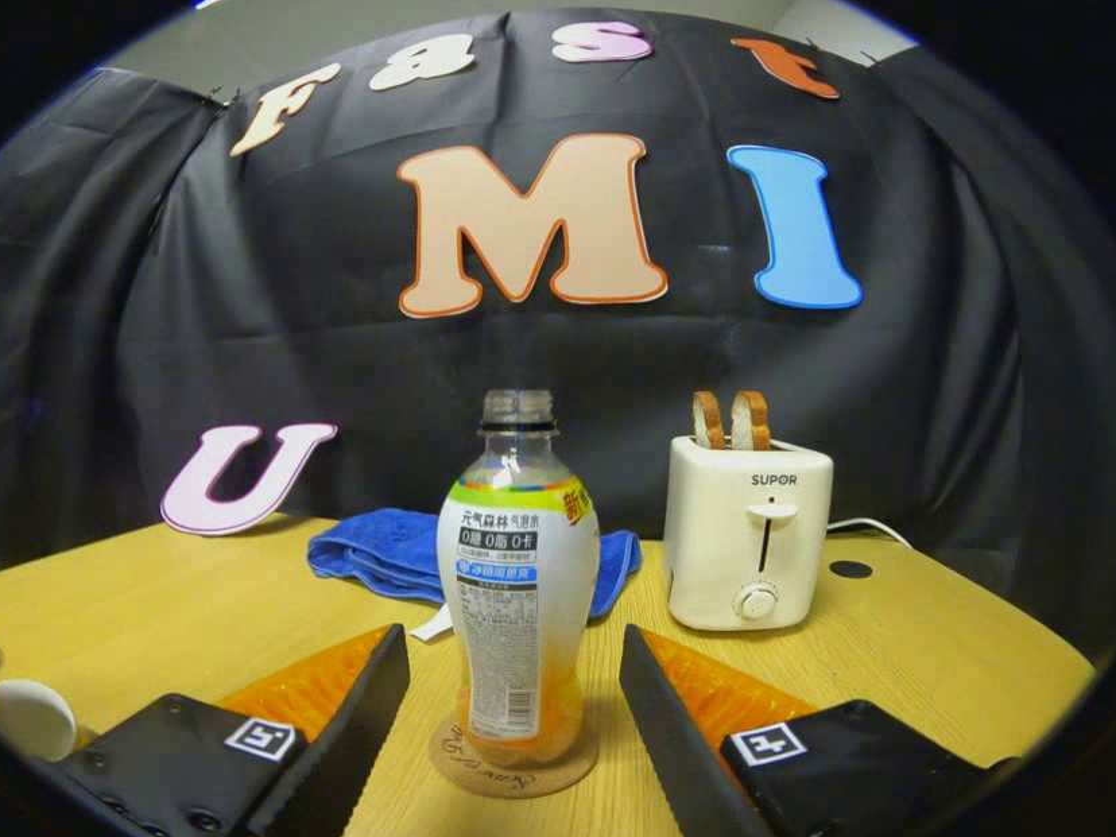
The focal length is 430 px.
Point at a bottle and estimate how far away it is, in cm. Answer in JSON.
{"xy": [516, 526], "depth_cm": 13.7}
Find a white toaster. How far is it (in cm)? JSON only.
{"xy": [750, 496], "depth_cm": 28.3}
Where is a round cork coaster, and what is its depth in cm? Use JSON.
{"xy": [462, 766], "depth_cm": 17.6}
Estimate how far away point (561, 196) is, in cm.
50.8
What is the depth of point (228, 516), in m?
0.557
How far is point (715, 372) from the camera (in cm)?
51.1
